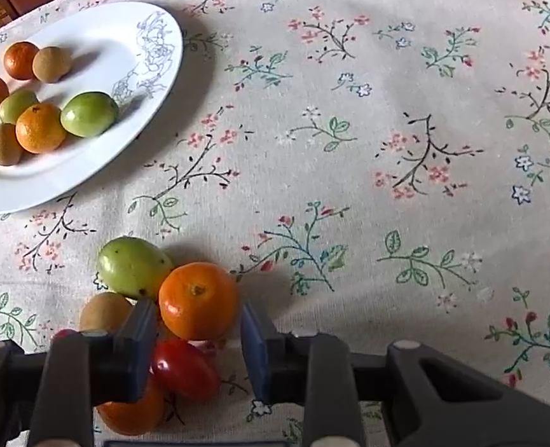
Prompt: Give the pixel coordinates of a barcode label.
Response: No barcode label visible.

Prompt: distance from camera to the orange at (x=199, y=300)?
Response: Around 186 mm.

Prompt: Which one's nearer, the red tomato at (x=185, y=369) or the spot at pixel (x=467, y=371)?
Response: The spot at pixel (x=467, y=371).

